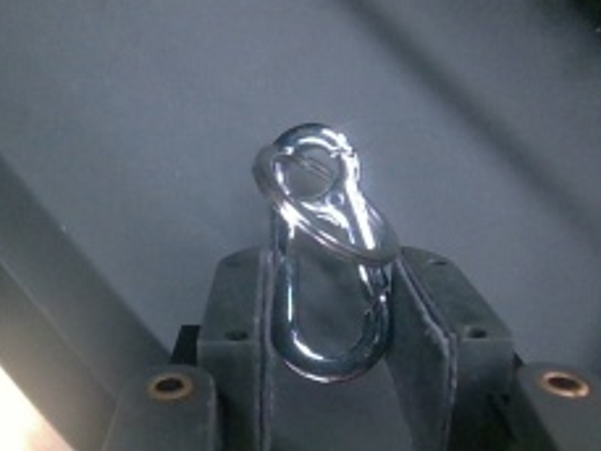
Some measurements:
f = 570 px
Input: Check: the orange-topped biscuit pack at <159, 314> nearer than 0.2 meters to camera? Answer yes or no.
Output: No orange-topped biscuit pack in view, so I can't say.
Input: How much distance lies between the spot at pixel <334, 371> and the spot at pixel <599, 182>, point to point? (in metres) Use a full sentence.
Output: A string stretched from the spot at pixel <334, 371> to the spot at pixel <599, 182> would measure 0.082 meters.
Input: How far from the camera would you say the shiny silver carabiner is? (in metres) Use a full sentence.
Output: Looking through the camera, the shiny silver carabiner is about 0.108 meters away.
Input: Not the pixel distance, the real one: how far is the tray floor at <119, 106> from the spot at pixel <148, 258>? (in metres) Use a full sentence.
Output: The distance separating the tray floor at <119, 106> and the spot at pixel <148, 258> is roughly 0.038 meters.
